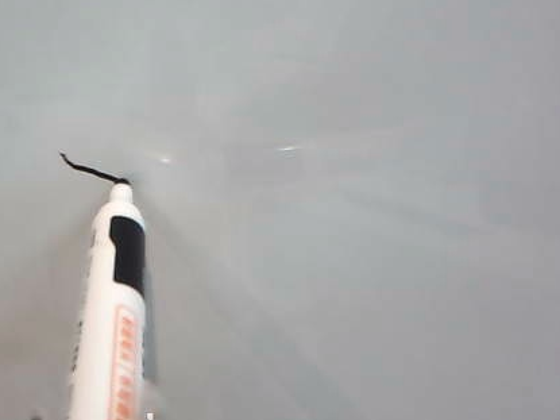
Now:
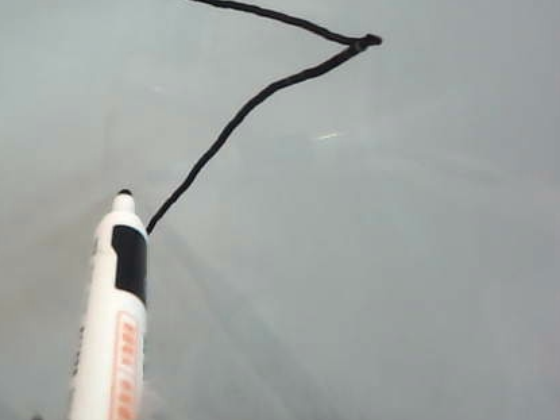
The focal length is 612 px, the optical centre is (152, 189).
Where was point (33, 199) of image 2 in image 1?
out of view
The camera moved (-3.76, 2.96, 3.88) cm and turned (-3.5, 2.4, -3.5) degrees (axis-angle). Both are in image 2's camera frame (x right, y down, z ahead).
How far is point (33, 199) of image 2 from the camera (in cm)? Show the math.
In image 1: out of view, so can't triangulate
Estimated depth ≈ 23.4 cm
